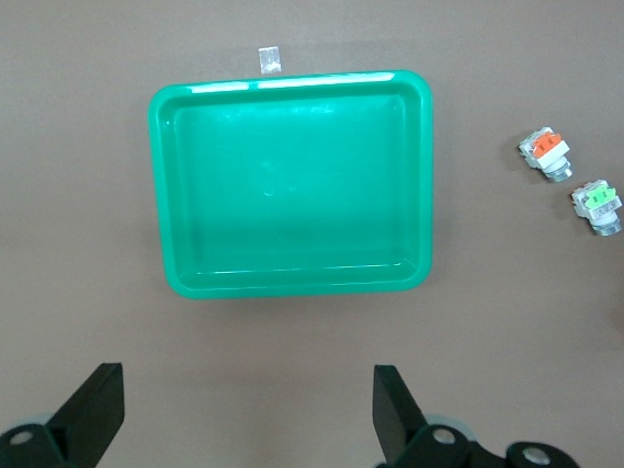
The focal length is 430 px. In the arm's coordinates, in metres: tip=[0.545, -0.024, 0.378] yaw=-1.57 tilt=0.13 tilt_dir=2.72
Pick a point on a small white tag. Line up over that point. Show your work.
Small white tag: pixel (270, 58)
Where the gripper would land: (284, 200)
Offset right in the picture ≈ -0.014 m
Offset up in the picture ≈ 0.173 m
Picture right, in the arm's axes = (cos(yaw), sin(yaw)) = (cos(-1.57), sin(-1.57)) = (0.001, -1.000)
Picture up, in the arm's axes = (-sin(yaw), cos(yaw)) = (1.000, 0.001)
Move = offset right × picture right + offset up × picture up = -0.014 × (0.001, -1.000) + 0.173 × (1.000, 0.001) = (0.173, 0.014) m
Goal = tip + move = (0.545, -0.024) + (0.173, 0.014) = (0.718, -0.010) m
Length of the move = √(0.173² + 0.014²) = 0.174 m
Lined up to begin with (within 0.02 m)? 0.174 ≥ 0.02, so no
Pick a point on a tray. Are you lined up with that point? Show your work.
Tray: pixel (291, 181)
Where the gripper would land: (284, 200)
Offset right in the picture ≈ 0.009 m
Offset up in the picture ≈ 0.025 m
Picture right, in the arm's axes = (cos(yaw), sin(yaw)) = (cos(-1.57), sin(-1.57)) = (0.001, -1.000)
Picture up, in the arm's axes = (-sin(yaw), cos(yaw)) = (1.000, 0.001)
Move = offset right × picture right + offset up × picture up = 0.009 × (0.001, -1.000) + 0.025 × (1.000, 0.001) = (0.025, -0.009) m
Goal = tip + move = (0.545, -0.024) + (0.025, -0.009) = (0.570, -0.033) m
Length of the move = √(0.025² + (-0.009)²) = 0.027 m
Lined up (within 0.02 m)? 0.027 ≥ 0.02, so no
